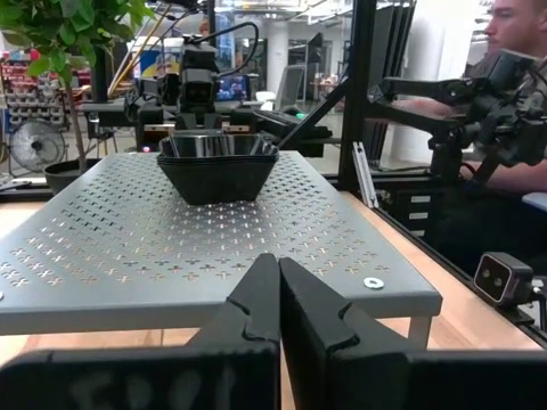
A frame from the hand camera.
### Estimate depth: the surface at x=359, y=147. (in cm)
~80.1cm

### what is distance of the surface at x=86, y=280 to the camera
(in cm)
~17.3cm

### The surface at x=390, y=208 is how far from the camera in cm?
~89.4cm

